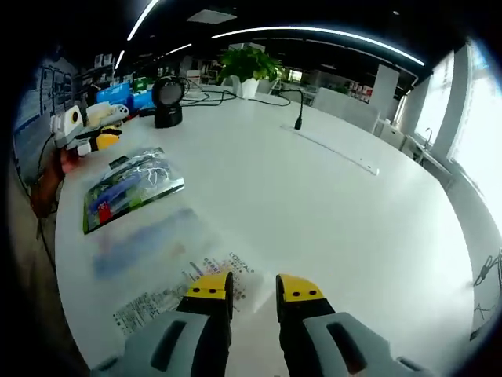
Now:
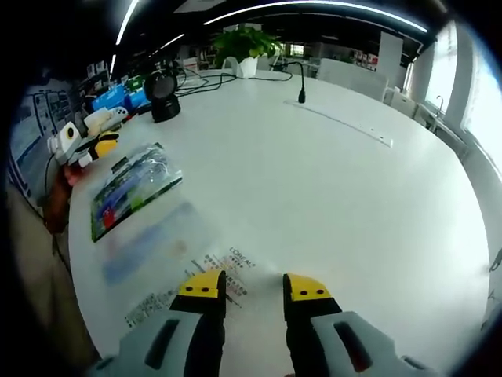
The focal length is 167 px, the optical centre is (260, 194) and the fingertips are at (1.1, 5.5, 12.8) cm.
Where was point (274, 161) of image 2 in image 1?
[269, 180]
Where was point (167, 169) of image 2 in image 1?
[168, 174]
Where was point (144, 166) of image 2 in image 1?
[145, 167]
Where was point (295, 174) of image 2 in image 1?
[289, 193]
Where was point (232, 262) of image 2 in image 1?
[231, 266]
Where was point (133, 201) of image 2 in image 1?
[132, 200]
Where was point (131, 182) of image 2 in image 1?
[131, 181]
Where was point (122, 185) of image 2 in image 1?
[121, 182]
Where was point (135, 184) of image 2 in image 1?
[135, 183]
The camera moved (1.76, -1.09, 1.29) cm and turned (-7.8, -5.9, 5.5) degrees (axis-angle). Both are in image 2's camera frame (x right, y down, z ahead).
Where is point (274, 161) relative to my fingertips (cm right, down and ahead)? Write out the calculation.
In image 1: (269, 180)
Lens distortion: too large to triangulate
Estimated depth ≈ 21.7 cm
Right of the camera = (x − centre x) × depth ÷ focal length = (274 − 260) × 21.7 ÷ 167 = 1.8 cm
Down from the camera = (y − centre y) × depth ÷ focal length = (161 − 194) × 21.7 ÷ 167 = -4.3 cm
From the fingertips = (right, down, depth) − fingertips = (1.8, -4.3, 21.7) − (1.1, 5.5, 12.8) = (0.7, -9.8, 8.9) cm
If I closed now, would that point be between the fingertips? no
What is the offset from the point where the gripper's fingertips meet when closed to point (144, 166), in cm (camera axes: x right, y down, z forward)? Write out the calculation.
In image 1: (145, 167)
Lens distortion: too large to triangulate
Estimated depth ≈ 19.4 cm
Right of the camera ≈ -16.6 cm
Down from the camera ≈ -4.0 cm
From the fingertips = (right, down, depth) − fingertips = (-16.6, -4.0, 19.4) − (1.1, 5.5, 12.8) = (-17.7, -9.5, 6.6) cm
If I closed now, would that point be between the fingertips? no
